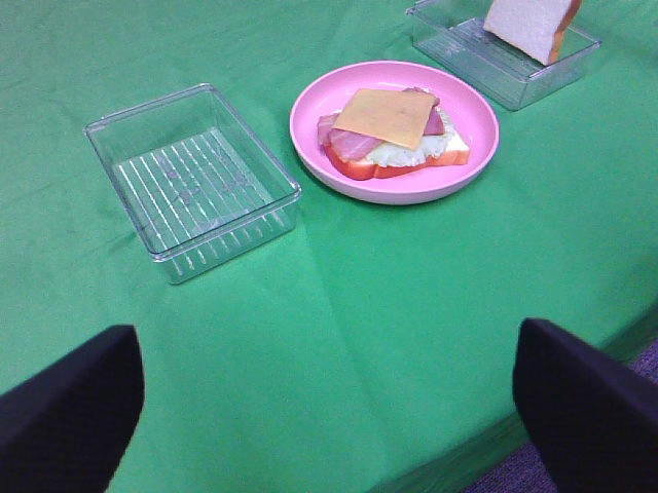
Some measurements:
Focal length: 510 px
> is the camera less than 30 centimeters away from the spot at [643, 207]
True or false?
False.
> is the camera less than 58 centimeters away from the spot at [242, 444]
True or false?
True.
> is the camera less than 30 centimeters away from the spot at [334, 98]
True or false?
False.
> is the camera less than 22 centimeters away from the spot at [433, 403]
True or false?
False.
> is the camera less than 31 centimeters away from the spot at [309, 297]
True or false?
False.
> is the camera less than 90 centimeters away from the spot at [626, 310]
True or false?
True.
